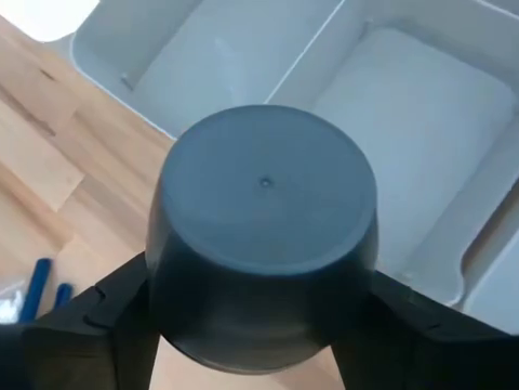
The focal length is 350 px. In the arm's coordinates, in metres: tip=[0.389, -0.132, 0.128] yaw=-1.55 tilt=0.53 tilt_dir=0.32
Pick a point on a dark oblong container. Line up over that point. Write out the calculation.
Dark oblong container: pixel (263, 232)
Where the gripper would land: (248, 251)
Gap right in the picture ≈ 0.007 m
Gap up in the picture ≈ 0.005 m
Picture right, in the arm's axes = (cos(yaw), sin(yaw)) = (cos(-1.55), sin(-1.55)) = (0.021, -1.000)
Picture up, in the arm's axes = (-sin(yaw), cos(yaw)) = (1.000, 0.021)
Move = gap right × picture right + gap up × picture up = 0.007 × (0.021, -1.000) + 0.005 × (1.000, 0.021) = (0.005, -0.007) m
Target = tip + move = (0.389, -0.132) + (0.005, -0.007) = (0.394, -0.139) m
Length of the move = √(0.005² + (-0.007)²) = 0.009 m
Lined up before the move (within 0.02 m)? 0.009 < 0.02, so yes
